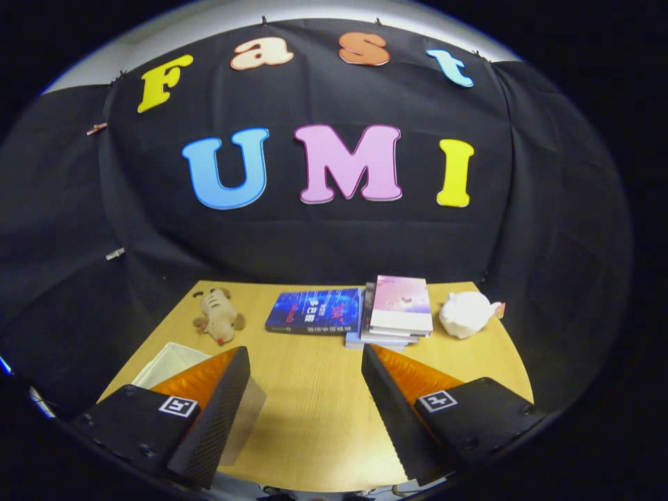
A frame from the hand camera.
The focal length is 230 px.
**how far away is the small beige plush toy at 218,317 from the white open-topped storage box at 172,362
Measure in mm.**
251

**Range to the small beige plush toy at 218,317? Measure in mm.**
595

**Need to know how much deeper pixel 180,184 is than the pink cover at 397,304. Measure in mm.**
127

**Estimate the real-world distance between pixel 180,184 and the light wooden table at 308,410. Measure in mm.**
973

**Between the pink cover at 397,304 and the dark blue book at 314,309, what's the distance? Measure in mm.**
242

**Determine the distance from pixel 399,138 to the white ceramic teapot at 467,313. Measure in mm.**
657

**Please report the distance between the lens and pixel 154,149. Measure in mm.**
642

